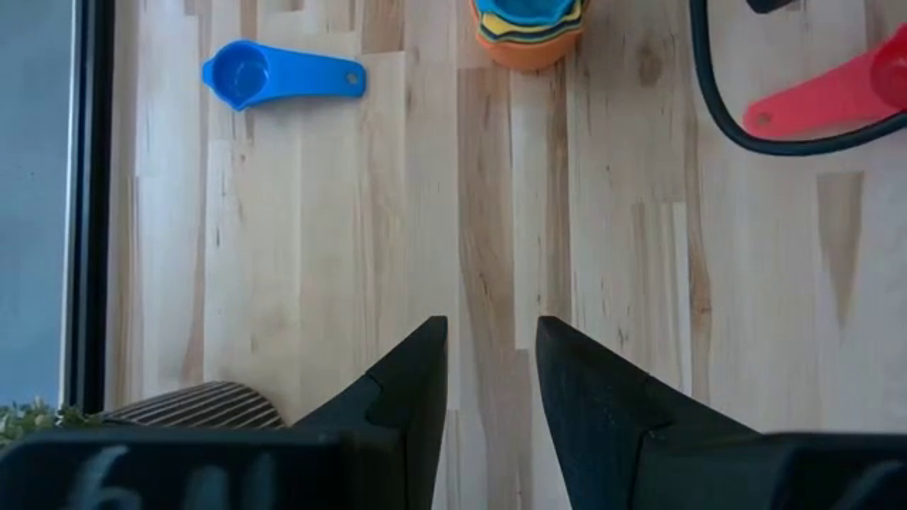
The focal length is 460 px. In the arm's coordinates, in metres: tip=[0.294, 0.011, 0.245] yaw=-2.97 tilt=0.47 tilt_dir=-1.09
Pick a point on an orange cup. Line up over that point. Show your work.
Orange cup: pixel (525, 57)
Where the gripper would land: (521, 314)
Error right in the picture ≈ 0.007 m
Error up in the picture ≈ 0.192 m
Picture right, in the arm's axes = (cos(yaw), sin(yaw)) = (cos(-2.97), sin(-2.97)) = (-0.985, -0.171)
Picture up, in the arm's axes = (-sin(yaw), cos(yaw)) = (0.171, -0.985)
Move = error right × picture right + error up × picture up = 0.007 × (-0.985, -0.171) + 0.192 × (0.171, -0.985) = (0.026, -0.190) m
New position = tip + move = (0.294, 0.011) + (0.026, -0.190) = (0.320, -0.179) m
Length of the move = √(0.026² + (-0.190)²) = 0.192 m
Already lined up (within 0.02 m)? 0.192 ≥ 0.02, so no
